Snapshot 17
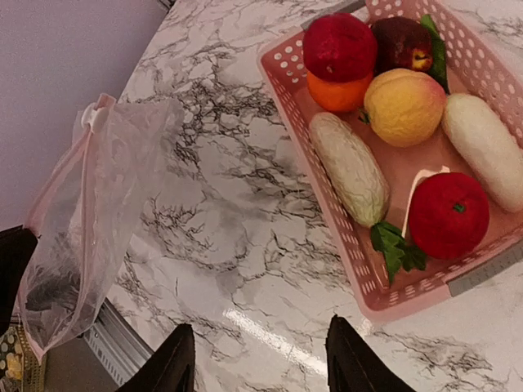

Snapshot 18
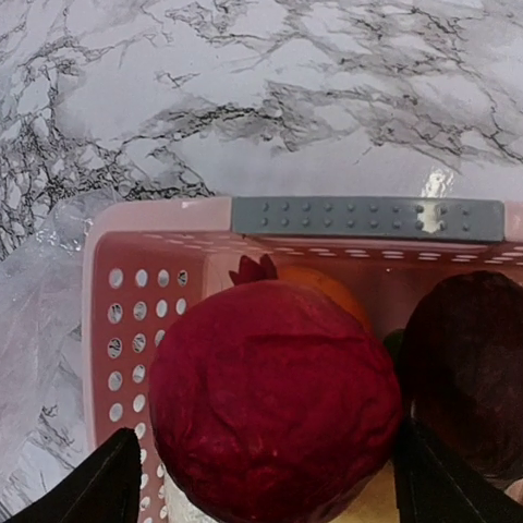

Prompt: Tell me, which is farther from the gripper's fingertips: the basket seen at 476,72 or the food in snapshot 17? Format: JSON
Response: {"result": "basket"}

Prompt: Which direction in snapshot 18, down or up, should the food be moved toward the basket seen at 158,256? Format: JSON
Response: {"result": "up"}

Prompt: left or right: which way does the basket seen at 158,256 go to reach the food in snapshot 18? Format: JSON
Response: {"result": "right"}

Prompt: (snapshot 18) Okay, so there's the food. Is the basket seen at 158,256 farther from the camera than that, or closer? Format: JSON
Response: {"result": "farther"}

